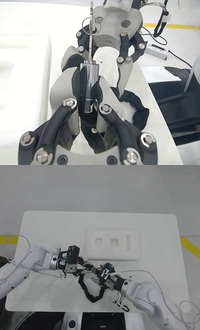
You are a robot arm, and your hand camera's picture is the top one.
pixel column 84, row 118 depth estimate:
0.115 meters
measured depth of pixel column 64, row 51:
0.351 meters
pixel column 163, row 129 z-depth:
0.282 meters
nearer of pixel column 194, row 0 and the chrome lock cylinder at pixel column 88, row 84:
the chrome lock cylinder at pixel column 88, row 84
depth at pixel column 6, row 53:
0.263 meters
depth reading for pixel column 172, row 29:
1.786 meters
